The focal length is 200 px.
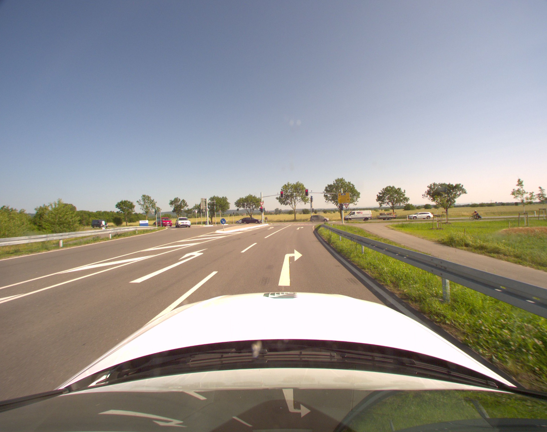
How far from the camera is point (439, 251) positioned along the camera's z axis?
1373 centimetres

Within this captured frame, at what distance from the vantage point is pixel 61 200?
31.0 metres

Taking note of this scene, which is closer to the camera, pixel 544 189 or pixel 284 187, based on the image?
pixel 544 189

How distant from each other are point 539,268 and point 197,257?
51.8 ft

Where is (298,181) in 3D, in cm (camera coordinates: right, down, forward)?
(672, -1011, 6368)

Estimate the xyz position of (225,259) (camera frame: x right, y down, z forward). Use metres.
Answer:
(-1.83, 1.56, 7.16)

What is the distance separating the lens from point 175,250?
9.20 metres

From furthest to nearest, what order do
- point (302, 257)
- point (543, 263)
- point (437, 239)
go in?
point (437, 239)
point (543, 263)
point (302, 257)

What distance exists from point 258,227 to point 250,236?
12779mm

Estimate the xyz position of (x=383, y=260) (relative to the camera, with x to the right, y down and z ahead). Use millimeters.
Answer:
(3337, 1425, 6442)

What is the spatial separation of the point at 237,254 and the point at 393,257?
18.0 ft

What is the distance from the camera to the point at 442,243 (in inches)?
640

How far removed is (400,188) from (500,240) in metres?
47.6

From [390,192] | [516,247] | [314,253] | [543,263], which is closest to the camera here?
[314,253]

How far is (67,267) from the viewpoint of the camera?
635 cm

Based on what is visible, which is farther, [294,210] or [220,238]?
[294,210]

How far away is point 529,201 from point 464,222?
8.79 metres

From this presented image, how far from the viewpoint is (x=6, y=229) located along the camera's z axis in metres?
21.3

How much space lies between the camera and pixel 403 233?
71.9 ft

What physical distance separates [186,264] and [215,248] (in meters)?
3.38

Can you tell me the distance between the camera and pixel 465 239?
15051 mm

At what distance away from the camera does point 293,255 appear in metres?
7.96

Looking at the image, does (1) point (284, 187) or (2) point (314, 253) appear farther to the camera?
(1) point (284, 187)
